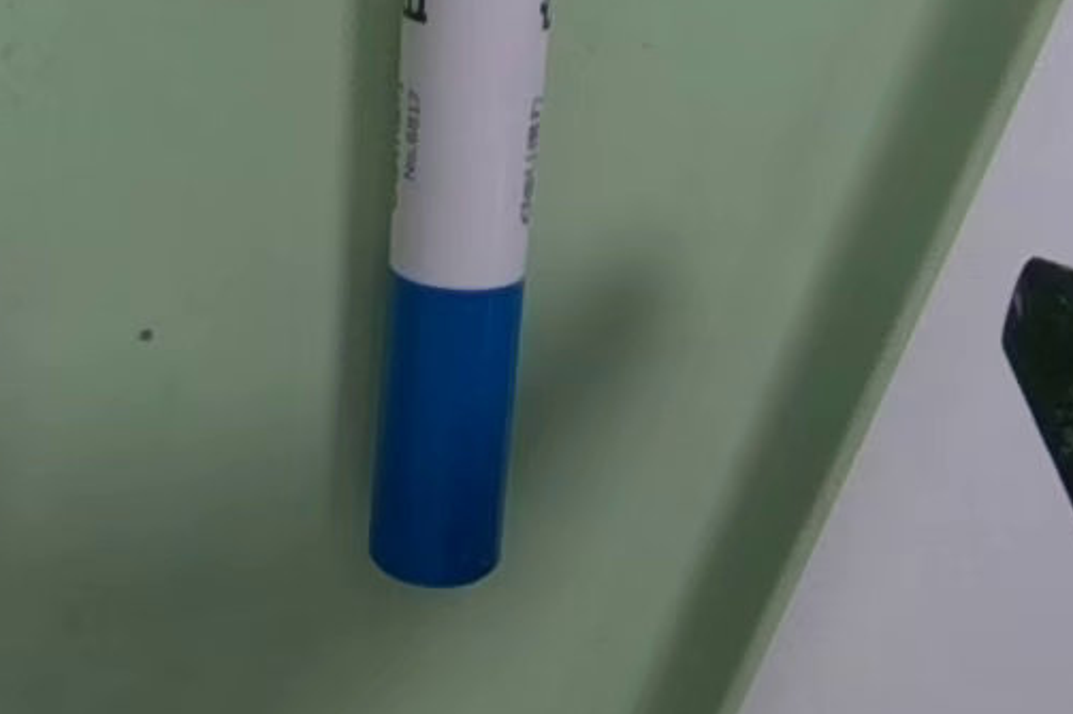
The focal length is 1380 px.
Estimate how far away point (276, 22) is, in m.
0.15
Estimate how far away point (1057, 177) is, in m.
0.17
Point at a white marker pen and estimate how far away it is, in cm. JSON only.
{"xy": [463, 69], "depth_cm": 14.3}
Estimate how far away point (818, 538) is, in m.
0.17
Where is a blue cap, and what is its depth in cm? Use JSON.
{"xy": [446, 435], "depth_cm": 15.8}
